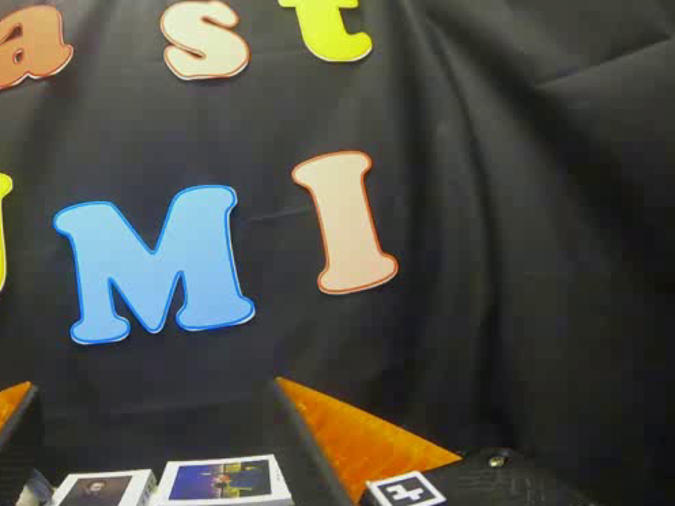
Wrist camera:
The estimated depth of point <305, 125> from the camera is 90.2 cm.
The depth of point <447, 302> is 93.5 cm.
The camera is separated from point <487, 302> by 91.4 cm.
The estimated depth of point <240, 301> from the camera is 84.1 cm.
